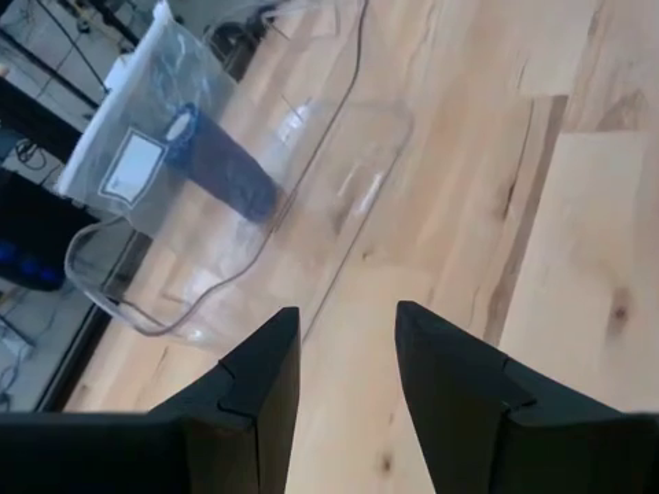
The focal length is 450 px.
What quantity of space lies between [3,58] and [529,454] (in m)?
3.26

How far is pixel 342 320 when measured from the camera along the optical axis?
11.90 inches

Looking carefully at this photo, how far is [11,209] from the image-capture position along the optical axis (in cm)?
208.2

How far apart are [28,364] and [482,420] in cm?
261.9

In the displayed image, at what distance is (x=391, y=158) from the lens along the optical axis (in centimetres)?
34.8

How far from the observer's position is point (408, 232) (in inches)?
12.21

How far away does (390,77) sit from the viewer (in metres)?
0.40

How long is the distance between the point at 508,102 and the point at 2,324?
2.92 m

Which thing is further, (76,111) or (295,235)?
(76,111)

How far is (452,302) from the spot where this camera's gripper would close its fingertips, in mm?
176

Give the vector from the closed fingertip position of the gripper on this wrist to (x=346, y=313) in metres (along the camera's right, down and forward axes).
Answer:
(0.007, 0.025, 0.194)

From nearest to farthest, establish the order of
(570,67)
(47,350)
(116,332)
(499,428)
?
(499,428) < (570,67) < (116,332) < (47,350)

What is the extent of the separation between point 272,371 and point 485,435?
0.03 metres

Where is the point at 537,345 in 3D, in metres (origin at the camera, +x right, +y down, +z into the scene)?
(0.109, 0.051, 0.237)

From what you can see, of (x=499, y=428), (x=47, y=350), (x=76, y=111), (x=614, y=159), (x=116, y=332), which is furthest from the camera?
(x=76, y=111)

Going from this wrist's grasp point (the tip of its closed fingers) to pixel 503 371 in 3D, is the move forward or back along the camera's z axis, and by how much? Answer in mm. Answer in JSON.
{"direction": "back", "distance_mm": 39}

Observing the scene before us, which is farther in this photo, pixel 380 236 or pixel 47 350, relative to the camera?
pixel 47 350

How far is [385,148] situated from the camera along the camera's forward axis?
1.174 feet

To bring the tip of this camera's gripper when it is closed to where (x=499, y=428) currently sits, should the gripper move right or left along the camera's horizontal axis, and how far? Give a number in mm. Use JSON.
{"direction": "right", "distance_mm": 19}

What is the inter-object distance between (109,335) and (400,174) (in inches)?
12.44

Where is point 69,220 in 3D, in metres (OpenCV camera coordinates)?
(-1.393, -0.143, 2.296)

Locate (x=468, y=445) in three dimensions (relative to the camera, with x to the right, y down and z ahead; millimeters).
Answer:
(22, 31, 70)

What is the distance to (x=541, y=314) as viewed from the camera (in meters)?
0.24

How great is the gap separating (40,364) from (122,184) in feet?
7.48

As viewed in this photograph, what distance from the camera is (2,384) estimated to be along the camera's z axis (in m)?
2.15

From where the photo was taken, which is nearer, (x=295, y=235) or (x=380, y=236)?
(x=380, y=236)

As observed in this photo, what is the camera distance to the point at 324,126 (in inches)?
16.03
